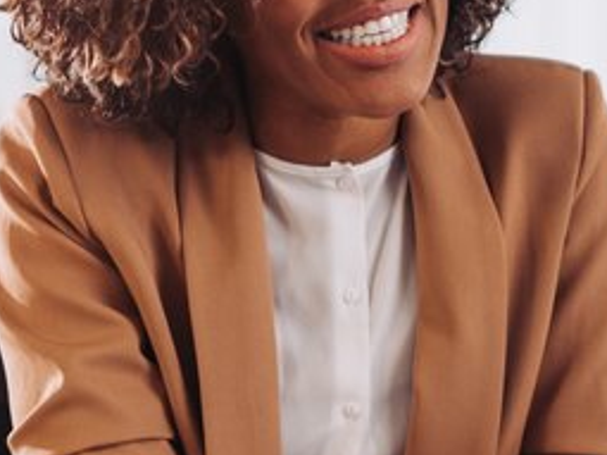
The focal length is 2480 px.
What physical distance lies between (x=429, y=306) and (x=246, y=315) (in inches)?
5.1

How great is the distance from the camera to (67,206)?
165cm

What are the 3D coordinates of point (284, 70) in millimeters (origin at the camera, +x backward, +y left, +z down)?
(-1685, 12, -106)

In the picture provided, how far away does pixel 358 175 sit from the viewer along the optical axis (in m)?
1.74

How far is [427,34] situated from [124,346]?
0.30 metres

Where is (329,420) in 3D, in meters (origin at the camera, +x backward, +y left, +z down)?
(-1.70, -0.02, 0.13)

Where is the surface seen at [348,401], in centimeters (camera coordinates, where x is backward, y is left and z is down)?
(-170, -3, 12)

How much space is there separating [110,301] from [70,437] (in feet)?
0.35

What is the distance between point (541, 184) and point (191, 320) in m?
0.28

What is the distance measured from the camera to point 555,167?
1.75 meters

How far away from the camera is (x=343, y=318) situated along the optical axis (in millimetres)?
1711

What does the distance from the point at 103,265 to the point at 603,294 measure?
1.14 feet

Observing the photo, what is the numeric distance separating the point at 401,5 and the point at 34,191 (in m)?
0.27

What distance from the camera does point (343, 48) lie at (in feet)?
5.43

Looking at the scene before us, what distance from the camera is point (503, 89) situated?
1791 mm

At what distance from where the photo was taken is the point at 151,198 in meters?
1.67

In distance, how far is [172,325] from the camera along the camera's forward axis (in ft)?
5.49

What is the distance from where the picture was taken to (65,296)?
1.62 m
